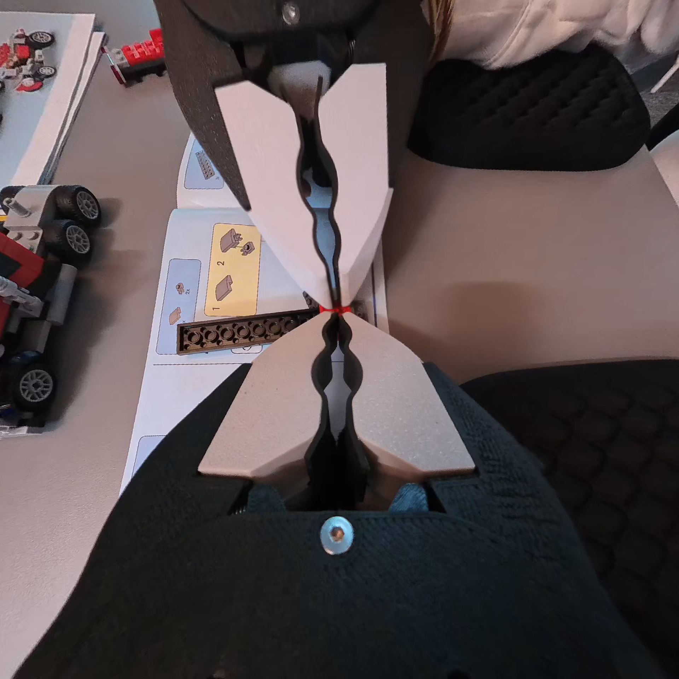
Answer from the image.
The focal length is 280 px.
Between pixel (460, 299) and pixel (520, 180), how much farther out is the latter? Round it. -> approx. 3 cm
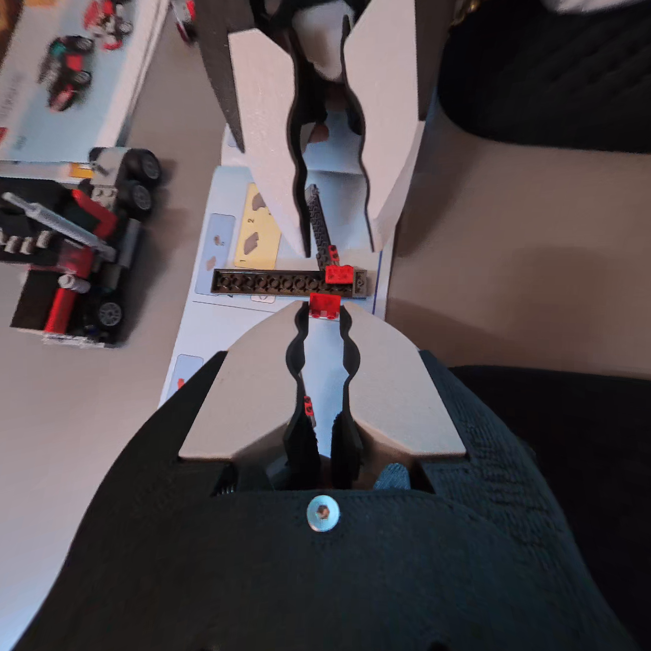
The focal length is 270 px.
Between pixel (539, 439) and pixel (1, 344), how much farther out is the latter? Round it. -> approx. 5 cm
